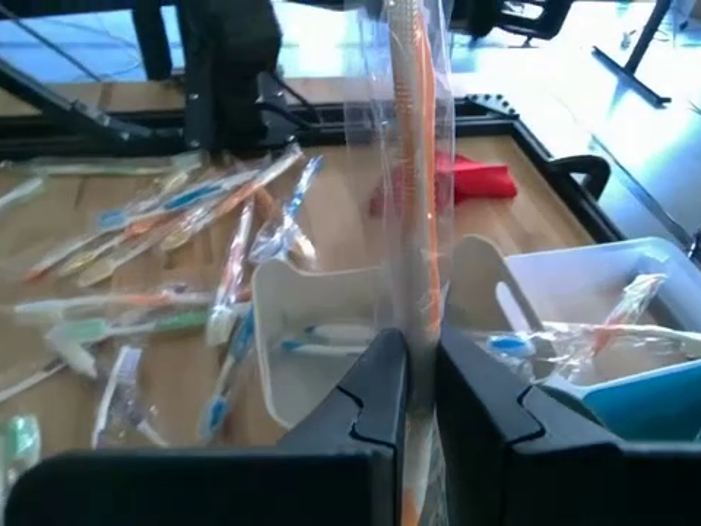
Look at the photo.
Q: At what distance from the camera does the orange handle at (414, 161) appear, in centimeters? Just the number.
A: 8.1
Q: From the orange handle at (414, 161), how far is the spot at (684, 41), in centimeters? Just the number.
A: 433.1
Q: Which sits closer to the camera, the spot at (684, 41) or the spot at (130, 250), in this frame?
A: spot at (130, 250)
Q: Estimate the distance between the camera and the spot at (0, 500). Measure in centimeters. Just the number.
A: 29.8
